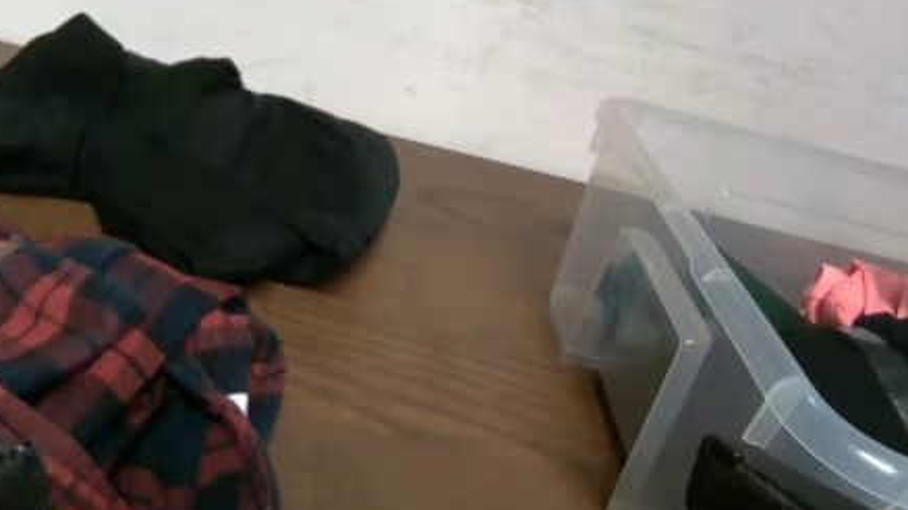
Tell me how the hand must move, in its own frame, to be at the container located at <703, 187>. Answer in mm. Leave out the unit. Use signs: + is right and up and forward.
209, -80, 303

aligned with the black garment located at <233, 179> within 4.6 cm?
No

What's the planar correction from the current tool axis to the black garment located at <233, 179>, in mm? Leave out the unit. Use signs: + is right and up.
-74, -76

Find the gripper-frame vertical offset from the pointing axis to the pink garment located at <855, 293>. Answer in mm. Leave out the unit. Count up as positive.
-135

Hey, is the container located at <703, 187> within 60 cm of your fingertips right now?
Yes

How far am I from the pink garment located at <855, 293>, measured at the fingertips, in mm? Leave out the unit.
427

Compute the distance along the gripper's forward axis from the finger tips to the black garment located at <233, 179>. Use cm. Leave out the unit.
30.6

